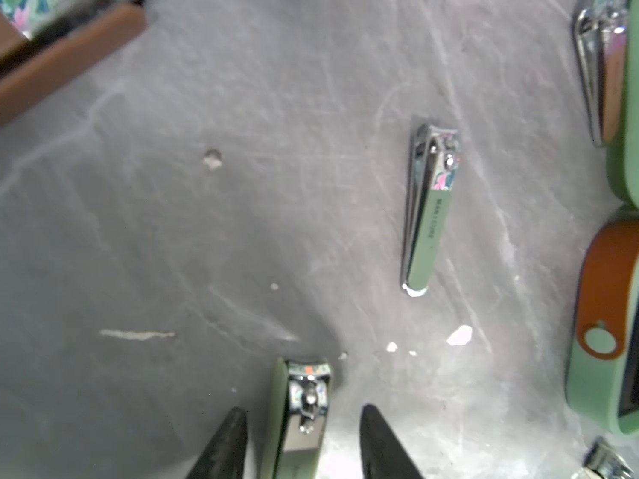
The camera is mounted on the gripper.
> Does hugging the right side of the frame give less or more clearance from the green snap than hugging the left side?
Less
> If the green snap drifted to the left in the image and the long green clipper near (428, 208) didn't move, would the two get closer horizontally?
Yes
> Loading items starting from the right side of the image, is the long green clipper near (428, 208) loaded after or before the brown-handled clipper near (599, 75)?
After
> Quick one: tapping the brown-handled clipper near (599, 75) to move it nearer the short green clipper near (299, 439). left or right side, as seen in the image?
Right
